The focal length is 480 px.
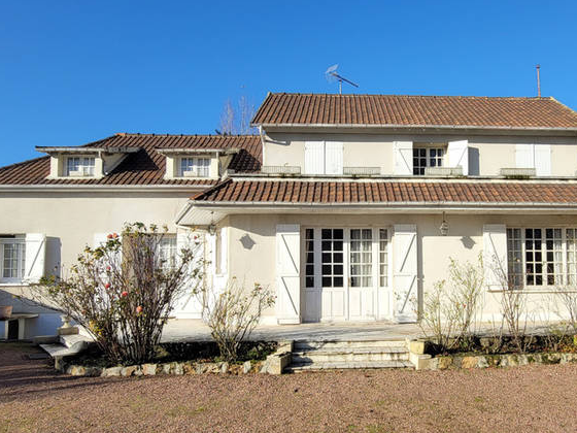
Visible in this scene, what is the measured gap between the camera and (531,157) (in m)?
13.0

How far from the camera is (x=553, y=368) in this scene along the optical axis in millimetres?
6235

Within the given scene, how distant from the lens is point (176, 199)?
1442 cm

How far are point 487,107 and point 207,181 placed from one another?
29.6ft

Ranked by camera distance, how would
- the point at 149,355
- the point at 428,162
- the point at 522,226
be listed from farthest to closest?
1. the point at 428,162
2. the point at 522,226
3. the point at 149,355

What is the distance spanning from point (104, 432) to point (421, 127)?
10.7 metres

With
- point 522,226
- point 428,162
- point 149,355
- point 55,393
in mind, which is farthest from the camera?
point 428,162

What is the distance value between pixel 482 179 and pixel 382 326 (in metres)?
4.67

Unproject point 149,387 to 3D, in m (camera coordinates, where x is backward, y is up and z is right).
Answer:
(-6.48, -2.25, -1.75)

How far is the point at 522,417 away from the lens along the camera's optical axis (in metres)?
4.43

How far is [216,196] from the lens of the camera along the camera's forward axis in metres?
10.7

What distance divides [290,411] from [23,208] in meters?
12.2

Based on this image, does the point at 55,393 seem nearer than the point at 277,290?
Yes

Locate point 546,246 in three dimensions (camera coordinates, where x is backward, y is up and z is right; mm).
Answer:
(-10282, -685, 6030)

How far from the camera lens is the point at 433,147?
529 inches

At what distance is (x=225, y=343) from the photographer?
7.42m

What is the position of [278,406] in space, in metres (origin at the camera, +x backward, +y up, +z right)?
(-5.32, -2.15, -0.09)

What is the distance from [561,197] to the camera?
1012 centimetres

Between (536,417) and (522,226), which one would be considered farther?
(522,226)

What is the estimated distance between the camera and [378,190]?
10.9 m

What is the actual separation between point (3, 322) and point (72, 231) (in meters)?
3.30

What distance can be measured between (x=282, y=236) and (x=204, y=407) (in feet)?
18.0

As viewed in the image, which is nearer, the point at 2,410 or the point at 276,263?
the point at 2,410
